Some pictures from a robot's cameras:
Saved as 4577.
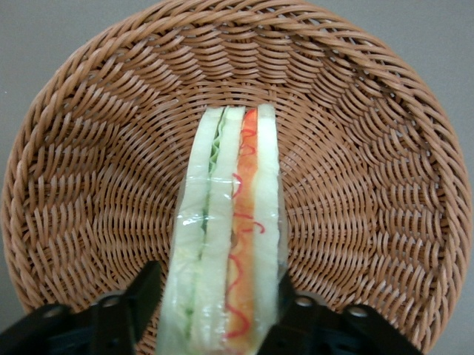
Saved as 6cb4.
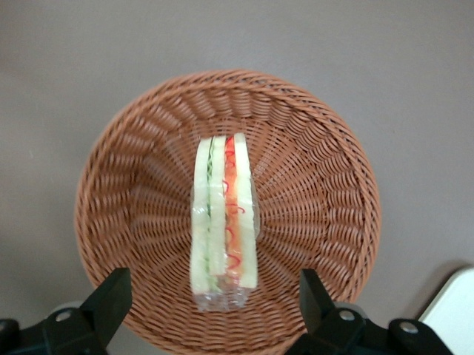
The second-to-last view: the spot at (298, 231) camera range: 222mm
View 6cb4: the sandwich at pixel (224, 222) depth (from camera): 225mm
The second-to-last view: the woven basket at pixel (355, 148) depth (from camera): 210mm
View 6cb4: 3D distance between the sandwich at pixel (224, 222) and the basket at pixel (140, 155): 134mm
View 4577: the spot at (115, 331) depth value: 90mm
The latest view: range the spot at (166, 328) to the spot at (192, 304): 37mm
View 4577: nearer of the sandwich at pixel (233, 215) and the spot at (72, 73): The sandwich at pixel (233, 215)
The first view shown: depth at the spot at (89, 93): 175mm
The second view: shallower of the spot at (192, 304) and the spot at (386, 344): The spot at (386, 344)
